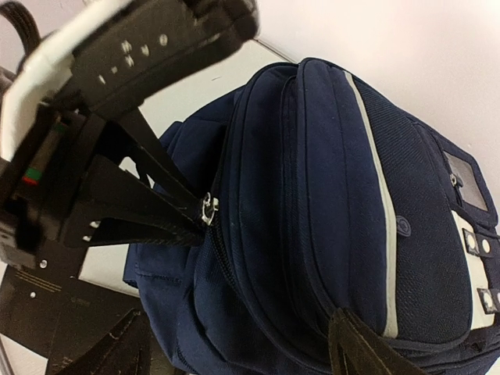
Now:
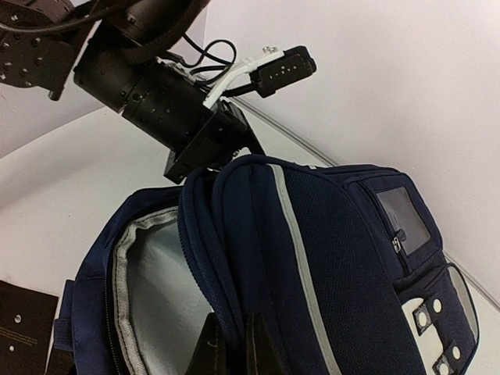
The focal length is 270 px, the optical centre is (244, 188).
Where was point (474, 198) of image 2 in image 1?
out of view
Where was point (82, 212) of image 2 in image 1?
hidden
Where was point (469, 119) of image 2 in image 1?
out of view
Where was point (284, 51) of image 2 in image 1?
moved
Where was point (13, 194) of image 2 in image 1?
hidden
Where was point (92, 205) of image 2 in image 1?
hidden
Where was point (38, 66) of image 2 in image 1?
moved
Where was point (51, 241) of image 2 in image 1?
hidden
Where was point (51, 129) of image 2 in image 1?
hidden
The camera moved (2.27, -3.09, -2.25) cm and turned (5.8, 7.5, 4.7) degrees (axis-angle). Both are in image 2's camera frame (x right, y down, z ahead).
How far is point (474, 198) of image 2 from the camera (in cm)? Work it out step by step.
Match in image 1: out of view, so can't triangulate
Depth ≈ 37.8 cm
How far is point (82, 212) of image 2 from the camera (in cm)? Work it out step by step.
Match in image 1: hidden, so can't triangulate
Depth ≈ 37.0 cm
